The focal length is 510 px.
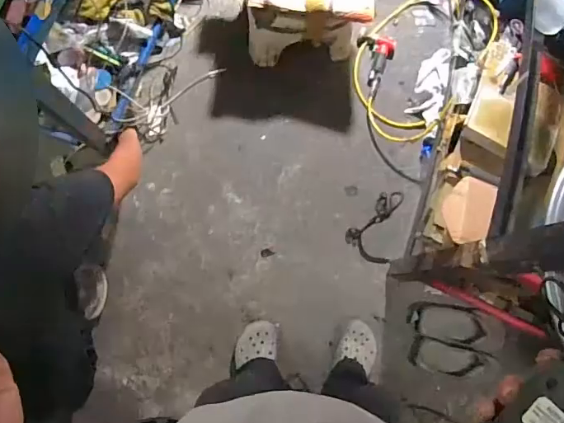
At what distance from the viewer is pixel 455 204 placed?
0.968m

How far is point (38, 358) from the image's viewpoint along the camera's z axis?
866 millimetres

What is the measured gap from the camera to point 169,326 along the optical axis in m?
1.262

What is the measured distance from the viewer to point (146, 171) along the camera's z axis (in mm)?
1336

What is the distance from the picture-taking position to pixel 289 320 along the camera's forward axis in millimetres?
1282

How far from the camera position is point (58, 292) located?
88.4 centimetres

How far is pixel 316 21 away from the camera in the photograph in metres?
1.213
